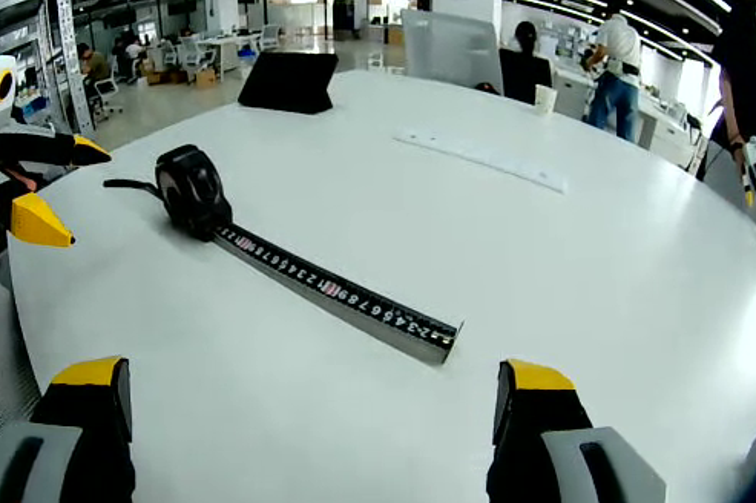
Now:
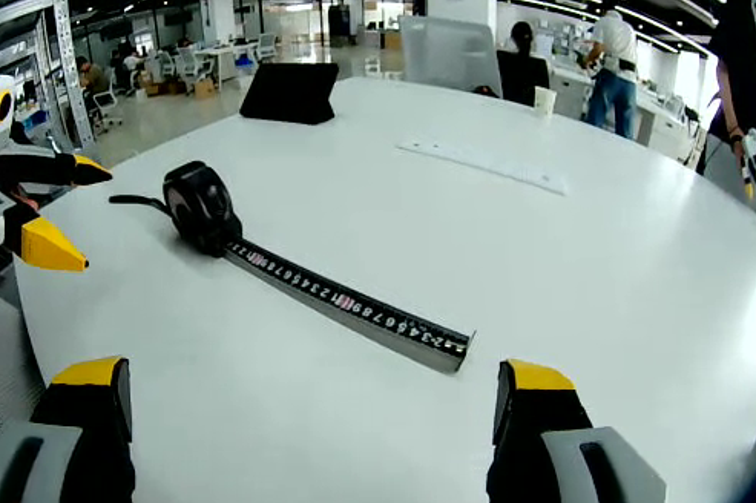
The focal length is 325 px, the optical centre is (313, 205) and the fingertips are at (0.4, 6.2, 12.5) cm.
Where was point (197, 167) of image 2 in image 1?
[189, 150]
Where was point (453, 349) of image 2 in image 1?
[439, 341]
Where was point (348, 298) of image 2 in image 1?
[335, 285]
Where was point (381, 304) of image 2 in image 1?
[367, 292]
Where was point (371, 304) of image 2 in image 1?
[358, 291]
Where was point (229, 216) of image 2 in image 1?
[219, 200]
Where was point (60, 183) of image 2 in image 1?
[58, 163]
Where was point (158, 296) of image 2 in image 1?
[148, 280]
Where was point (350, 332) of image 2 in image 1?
[336, 319]
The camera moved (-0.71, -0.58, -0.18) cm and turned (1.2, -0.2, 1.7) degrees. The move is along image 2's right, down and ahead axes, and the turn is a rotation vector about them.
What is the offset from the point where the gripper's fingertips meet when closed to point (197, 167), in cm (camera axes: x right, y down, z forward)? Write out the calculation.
Same point in image 1: (189, 150)
Lens distortion: small
With the camera's turn undone = (189, 150) rotated by (-1.2, 0.2, -1.7) degrees = (189, 161)
Disparity in x = 189 - 197 = -8 px, too small to triangulate
Depth by eye ≈ 31.5 cm
Right of the camera ≈ -11.8 cm
Down from the camera ≈ -3.8 cm
Offset = (right, down, depth) - fingertips = (-11.8, -3.8, 31.5) - (0.4, 6.2, 12.5) = (-12.2, -10.0, 19.0) cm
Between the fingers? no
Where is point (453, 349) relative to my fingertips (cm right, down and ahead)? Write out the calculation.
Same point in image 1: (439, 341)
Lens distortion: too large to triangulate
Depth by eye ≈ 19.6 cm
Right of the camera ≈ 9.7 cm
Down from the camera ≈ 10.0 cm
Offset = (right, down, depth) - fingertips = (9.7, 10.0, 19.6) - (0.4, 6.2, 12.5) = (9.3, 3.8, 7.1) cm
Between the fingers? no
